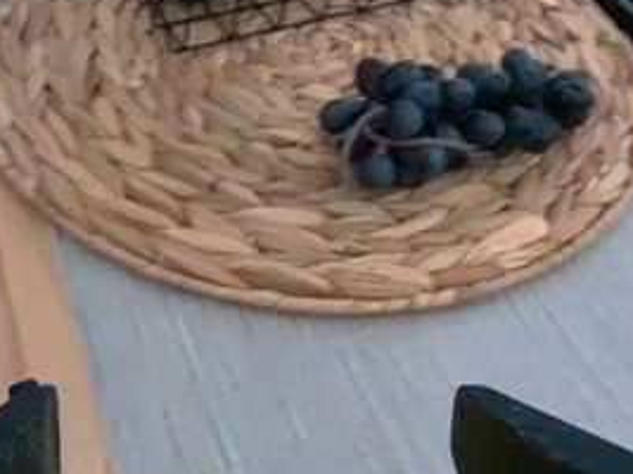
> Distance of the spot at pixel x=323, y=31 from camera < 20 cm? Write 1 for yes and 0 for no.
0
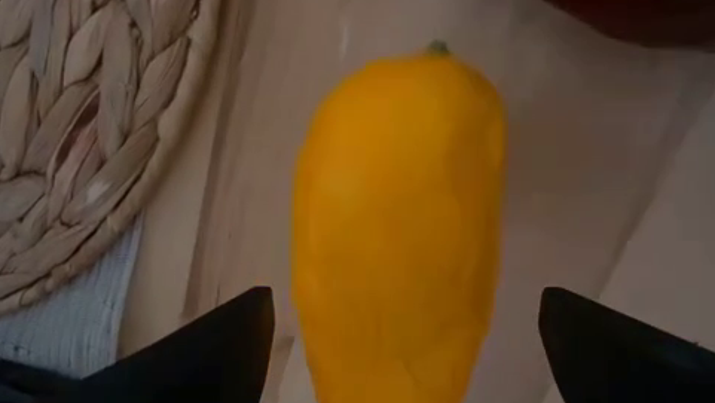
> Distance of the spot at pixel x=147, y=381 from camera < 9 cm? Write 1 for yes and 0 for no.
1
